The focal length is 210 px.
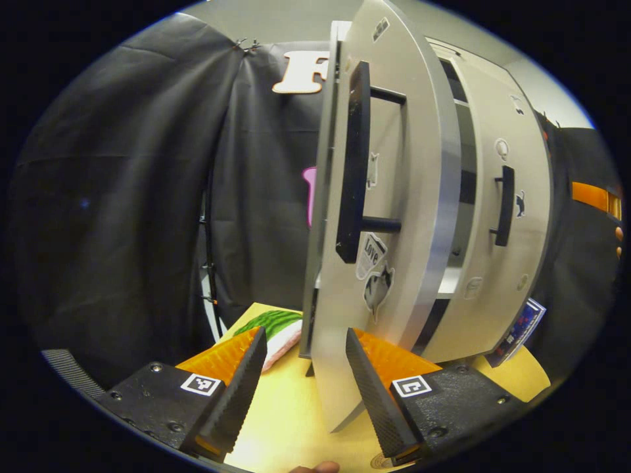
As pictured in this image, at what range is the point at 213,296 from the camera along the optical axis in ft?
2.374

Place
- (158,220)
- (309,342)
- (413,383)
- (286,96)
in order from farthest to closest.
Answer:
(286,96) > (158,220) > (309,342) > (413,383)

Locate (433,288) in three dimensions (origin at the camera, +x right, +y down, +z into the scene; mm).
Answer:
(63, 31, 96)

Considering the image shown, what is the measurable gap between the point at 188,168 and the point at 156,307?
0.476 m

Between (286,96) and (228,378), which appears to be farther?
(286,96)

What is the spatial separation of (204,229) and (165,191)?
0.239 meters

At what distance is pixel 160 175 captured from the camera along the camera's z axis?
0.421 m

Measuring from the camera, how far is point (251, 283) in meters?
0.790

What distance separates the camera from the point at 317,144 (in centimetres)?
62.8

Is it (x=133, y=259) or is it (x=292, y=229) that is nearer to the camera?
(x=133, y=259)

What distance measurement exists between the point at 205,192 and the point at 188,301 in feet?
1.413

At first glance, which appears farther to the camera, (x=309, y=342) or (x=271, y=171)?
(x=271, y=171)

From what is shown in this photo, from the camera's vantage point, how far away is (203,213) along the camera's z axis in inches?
25.89

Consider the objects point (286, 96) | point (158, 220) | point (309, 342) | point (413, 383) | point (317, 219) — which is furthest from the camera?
point (286, 96)

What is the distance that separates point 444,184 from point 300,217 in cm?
61.8

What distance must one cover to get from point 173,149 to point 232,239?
1.323ft

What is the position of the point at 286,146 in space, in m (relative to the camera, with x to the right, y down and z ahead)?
(-0.095, -0.348, 0.648)

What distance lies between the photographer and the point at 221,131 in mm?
616

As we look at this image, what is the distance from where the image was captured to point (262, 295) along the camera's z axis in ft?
2.600

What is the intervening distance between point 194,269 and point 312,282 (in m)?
0.493

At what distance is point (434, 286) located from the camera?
96 millimetres

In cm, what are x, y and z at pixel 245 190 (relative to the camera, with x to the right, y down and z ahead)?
(-24.5, -18.5, 69.3)

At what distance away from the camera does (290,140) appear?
64.1 cm
